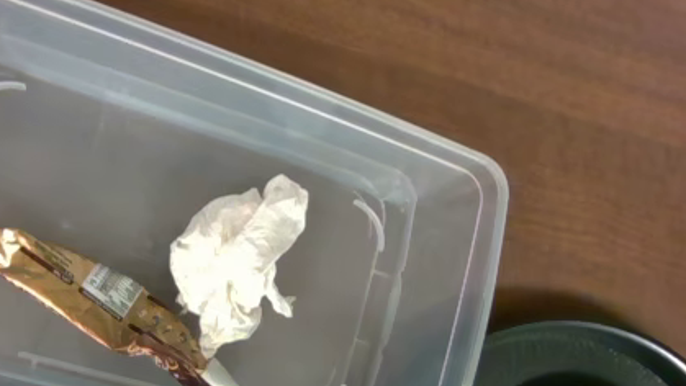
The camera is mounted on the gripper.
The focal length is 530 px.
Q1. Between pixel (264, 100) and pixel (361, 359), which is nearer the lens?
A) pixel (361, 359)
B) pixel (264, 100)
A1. B

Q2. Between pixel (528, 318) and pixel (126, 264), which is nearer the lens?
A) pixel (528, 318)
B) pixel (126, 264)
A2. B

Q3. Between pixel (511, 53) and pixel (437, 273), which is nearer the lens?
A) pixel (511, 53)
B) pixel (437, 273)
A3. B

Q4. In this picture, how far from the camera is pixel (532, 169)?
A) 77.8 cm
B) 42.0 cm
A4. B

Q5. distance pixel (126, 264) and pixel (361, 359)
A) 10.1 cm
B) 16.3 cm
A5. B

